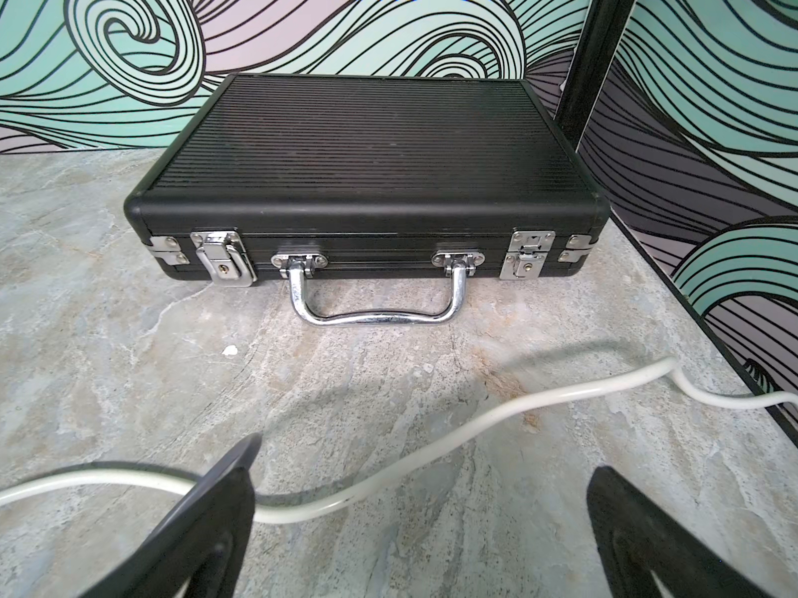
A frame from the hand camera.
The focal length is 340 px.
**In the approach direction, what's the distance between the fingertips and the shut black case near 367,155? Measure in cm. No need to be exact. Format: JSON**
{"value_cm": 20}

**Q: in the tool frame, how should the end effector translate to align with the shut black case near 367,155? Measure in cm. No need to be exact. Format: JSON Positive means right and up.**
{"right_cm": -4, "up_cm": 6}

